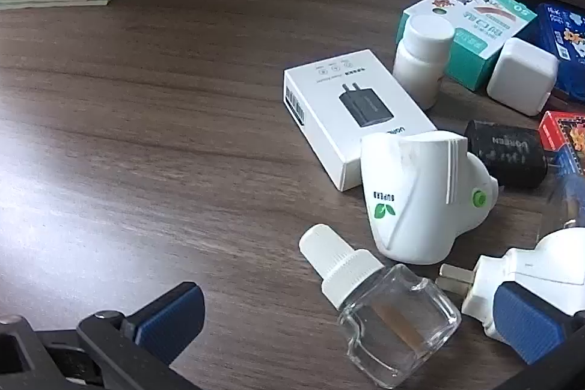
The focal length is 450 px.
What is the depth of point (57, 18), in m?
0.312
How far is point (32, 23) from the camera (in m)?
0.306
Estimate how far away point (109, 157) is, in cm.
23.5
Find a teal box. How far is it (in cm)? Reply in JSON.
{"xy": [484, 18], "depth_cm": 30.4}
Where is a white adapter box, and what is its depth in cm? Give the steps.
Location: (340, 100)
Endpoints: (306, 139), (392, 76)
Span in pixels = sqrt((392 - 306)^2 + (139 - 76)^2) = 107 px
Actual span: about 6.3 cm
Depth = focal length * actual span / span in pixels = 450 * 6.3 / 107 = 26.5 cm
